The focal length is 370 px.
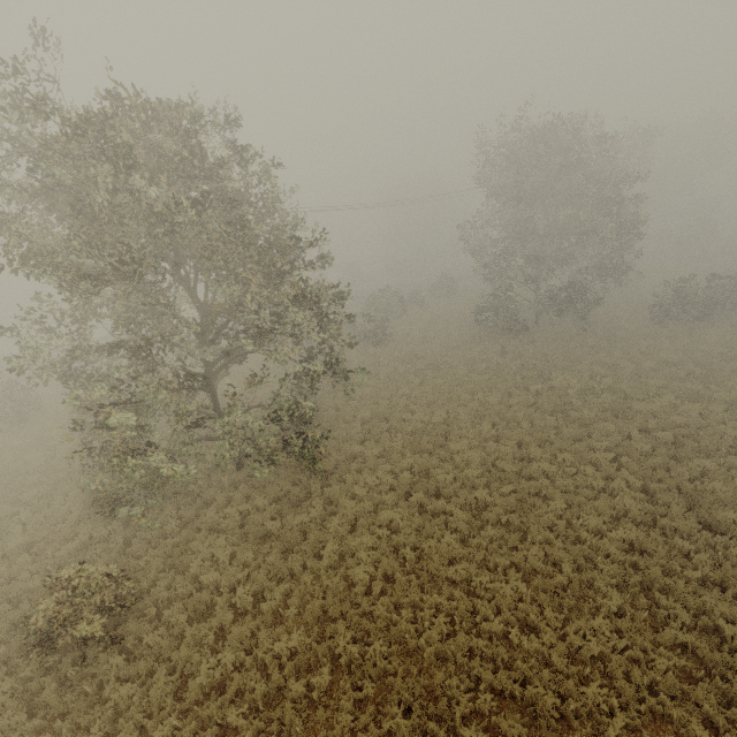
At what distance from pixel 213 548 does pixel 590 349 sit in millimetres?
24551

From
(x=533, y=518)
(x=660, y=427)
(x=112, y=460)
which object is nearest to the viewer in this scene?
(x=112, y=460)

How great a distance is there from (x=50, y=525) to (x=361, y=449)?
1262cm

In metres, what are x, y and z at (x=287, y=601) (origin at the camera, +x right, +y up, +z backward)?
(-2.31, -6.63, -10.48)

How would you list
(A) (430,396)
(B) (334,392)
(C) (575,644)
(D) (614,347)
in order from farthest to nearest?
1. (D) (614,347)
2. (B) (334,392)
3. (A) (430,396)
4. (C) (575,644)

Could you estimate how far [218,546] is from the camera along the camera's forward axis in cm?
1240

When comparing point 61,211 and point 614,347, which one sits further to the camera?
point 614,347

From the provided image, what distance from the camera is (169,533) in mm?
13594

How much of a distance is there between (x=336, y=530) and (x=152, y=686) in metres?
5.98

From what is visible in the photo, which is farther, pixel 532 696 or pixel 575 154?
pixel 575 154

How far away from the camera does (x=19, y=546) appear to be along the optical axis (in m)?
13.4

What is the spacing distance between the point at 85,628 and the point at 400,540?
847 cm

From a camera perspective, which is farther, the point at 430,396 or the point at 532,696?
the point at 430,396

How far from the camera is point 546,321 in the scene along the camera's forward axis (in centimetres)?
3050

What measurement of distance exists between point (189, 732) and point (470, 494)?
10.2 meters

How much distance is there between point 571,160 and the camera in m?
23.0

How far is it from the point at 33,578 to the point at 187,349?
877 centimetres

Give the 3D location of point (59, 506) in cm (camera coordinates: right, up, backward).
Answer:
(-1273, -567, -1517)

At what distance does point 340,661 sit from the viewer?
8.82 metres

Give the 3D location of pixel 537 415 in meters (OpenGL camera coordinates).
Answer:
(8.13, -2.25, -17.77)

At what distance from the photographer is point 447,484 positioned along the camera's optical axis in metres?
14.2

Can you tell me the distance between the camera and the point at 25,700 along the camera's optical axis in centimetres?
901

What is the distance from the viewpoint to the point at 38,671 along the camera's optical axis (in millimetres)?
9461
